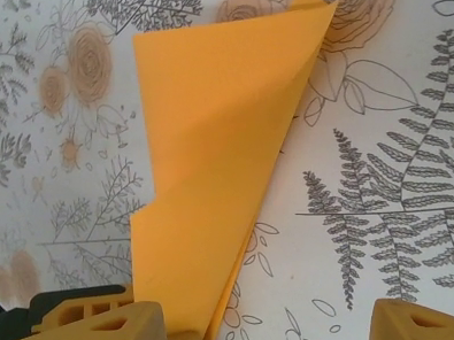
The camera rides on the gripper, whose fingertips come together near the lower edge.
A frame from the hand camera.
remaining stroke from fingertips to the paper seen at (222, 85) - 73 mm
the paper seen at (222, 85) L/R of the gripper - Left
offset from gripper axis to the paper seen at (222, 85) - 14 mm left / 28 mm up
